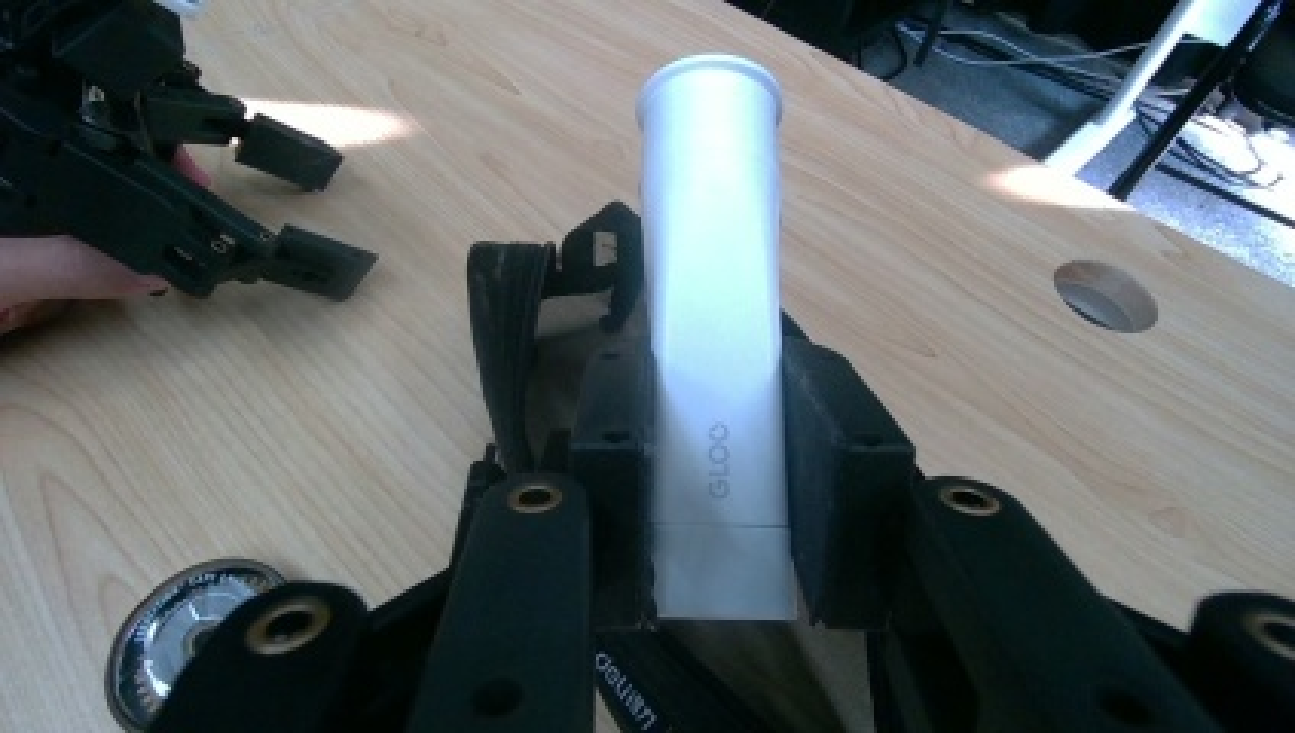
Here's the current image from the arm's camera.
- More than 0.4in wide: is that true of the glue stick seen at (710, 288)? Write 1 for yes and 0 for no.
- 1
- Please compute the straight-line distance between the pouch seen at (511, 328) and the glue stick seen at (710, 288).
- 3.7in
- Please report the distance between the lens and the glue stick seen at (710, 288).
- 4.3in
